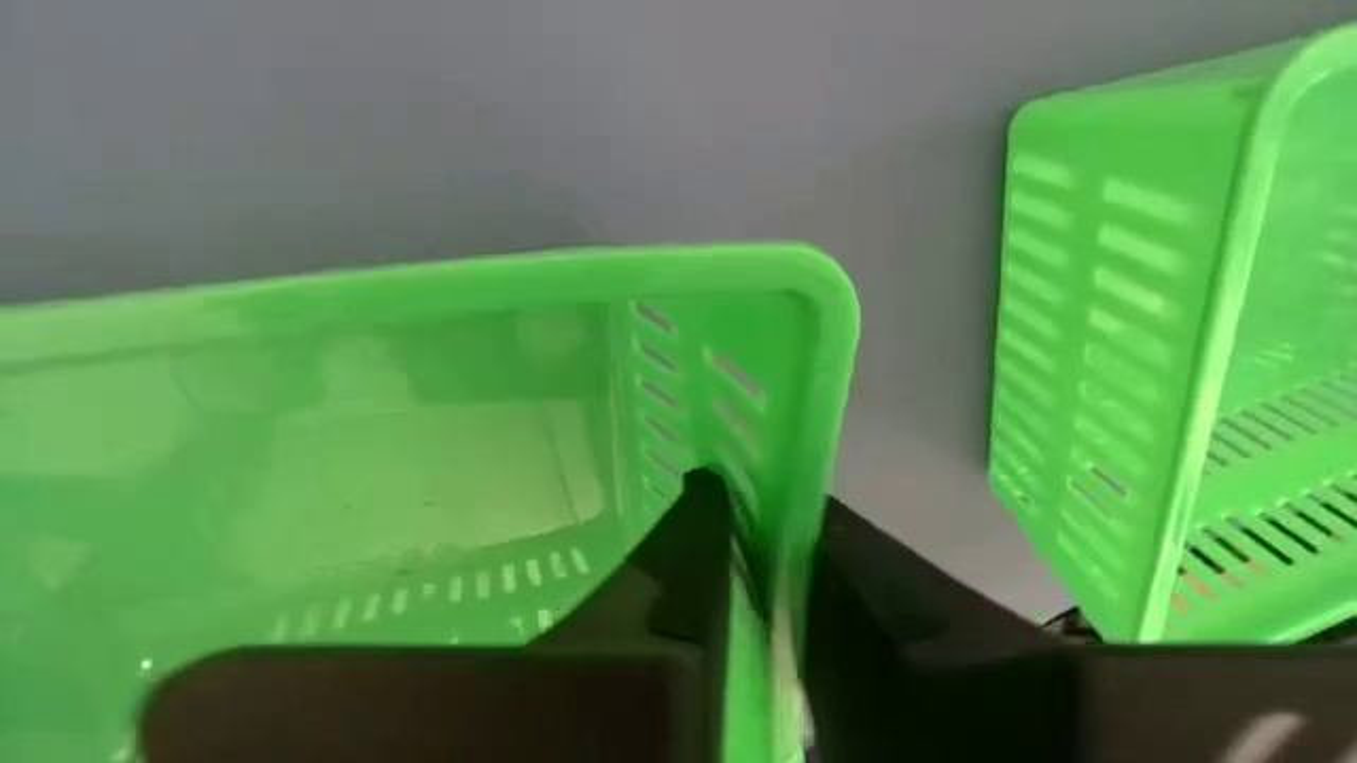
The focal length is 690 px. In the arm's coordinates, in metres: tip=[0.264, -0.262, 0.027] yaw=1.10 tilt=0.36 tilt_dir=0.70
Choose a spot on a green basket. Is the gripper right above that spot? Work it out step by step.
Green basket: pixel (425, 424)
Going straight down, the gripper lands at: (669, 393)
Error right in the picture ≈ -0.047 m
Error up in the picture ≈ 0.006 m (measured in the arm's xy plane; from this camera angle, the point appears below the landing spot)
Picture right, in the arm's axes = (cos(yaw), sin(yaw)) = (cos(1.10), sin(1.10)) = (0.454, 0.891)
Picture up, in the arm's axes = (-sin(yaw), cos(yaw)) = (-0.891, 0.454)
Move = error right × picture right + error up × picture up = -0.047 × (0.454, 0.891) + 0.006 × (-0.891, 0.454) = (-0.027, -0.039) m
Target = tip + move = (0.264, -0.262) + (-0.027, -0.039) = (0.237, -0.301) m
Distance to move = √((-0.027)² + (-0.039)²) = 0.047 m
Lined up (within 0.02 m)? 0.047 ≥ 0.02, so no
